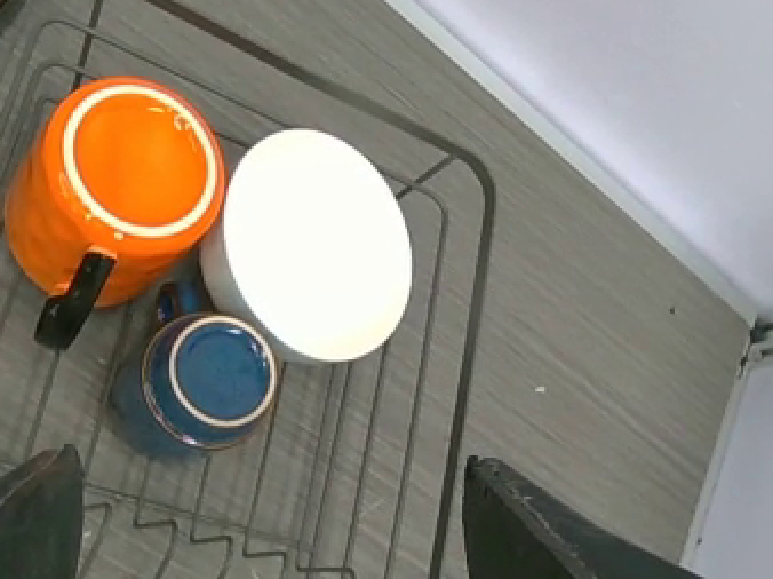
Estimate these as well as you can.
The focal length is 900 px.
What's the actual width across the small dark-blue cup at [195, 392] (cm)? 6.1
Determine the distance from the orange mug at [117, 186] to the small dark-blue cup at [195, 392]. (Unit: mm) 94
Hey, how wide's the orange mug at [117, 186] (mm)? 77
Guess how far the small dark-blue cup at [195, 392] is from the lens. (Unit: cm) 38.5
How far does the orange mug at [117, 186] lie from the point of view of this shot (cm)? 38.3
